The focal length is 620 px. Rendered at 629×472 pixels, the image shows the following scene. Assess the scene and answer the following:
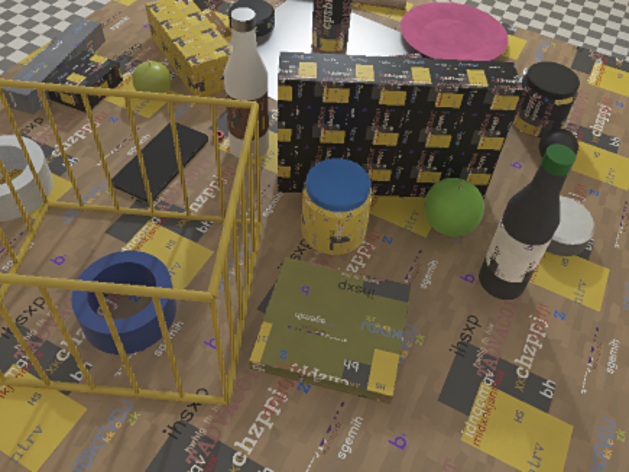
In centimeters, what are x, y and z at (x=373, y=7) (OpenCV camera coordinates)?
(11.8, -45.3, 118.5)

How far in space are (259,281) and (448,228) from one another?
254mm

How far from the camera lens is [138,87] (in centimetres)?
95.7

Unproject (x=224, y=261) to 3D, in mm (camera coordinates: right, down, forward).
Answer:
(-81, 22, 564)

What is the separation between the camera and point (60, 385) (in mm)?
688

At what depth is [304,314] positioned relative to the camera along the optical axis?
29.03 inches

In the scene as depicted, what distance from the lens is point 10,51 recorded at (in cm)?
212.4

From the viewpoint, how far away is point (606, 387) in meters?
0.721

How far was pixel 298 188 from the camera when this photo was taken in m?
0.873

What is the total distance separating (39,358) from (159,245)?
191 millimetres

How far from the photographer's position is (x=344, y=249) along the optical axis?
805 mm

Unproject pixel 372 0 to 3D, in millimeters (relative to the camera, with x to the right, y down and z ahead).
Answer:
(114, -463, 1171)

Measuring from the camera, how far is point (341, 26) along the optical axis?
102.8 cm

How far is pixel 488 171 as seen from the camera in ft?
2.754
